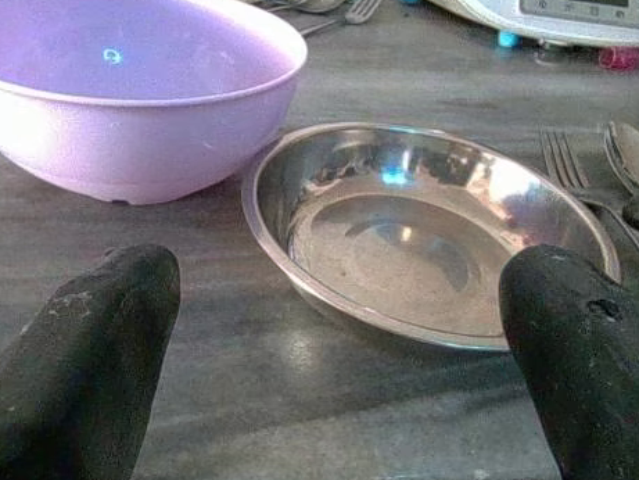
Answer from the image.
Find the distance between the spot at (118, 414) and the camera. Approx. 7.2 cm.
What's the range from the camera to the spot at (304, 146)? Approx. 23.6 cm.
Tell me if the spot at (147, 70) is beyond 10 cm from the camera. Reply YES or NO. YES.
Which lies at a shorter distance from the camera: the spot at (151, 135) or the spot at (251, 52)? The spot at (151, 135).
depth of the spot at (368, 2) Approx. 54.6 cm.
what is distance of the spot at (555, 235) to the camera Approx. 22.6 cm.
